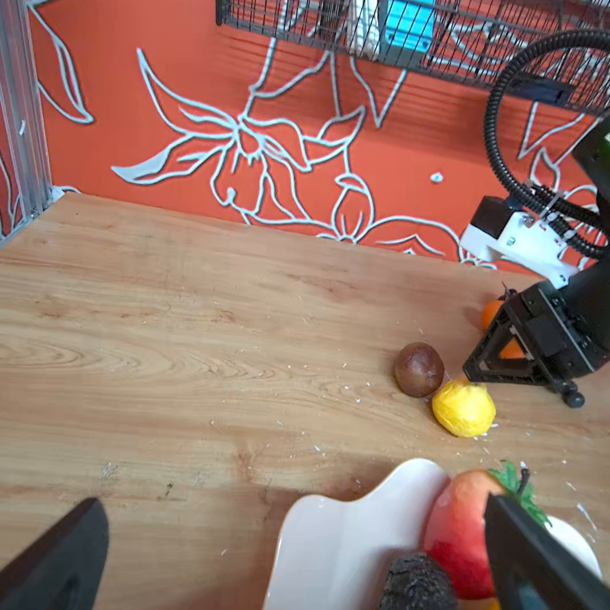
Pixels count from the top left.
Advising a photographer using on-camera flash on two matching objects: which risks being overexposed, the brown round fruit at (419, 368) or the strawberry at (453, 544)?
the strawberry
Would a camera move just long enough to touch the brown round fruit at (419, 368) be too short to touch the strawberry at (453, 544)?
no
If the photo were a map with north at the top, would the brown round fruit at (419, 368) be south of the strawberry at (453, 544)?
no
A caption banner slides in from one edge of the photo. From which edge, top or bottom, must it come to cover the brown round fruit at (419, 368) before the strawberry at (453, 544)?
top
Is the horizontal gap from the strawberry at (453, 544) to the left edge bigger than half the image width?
yes
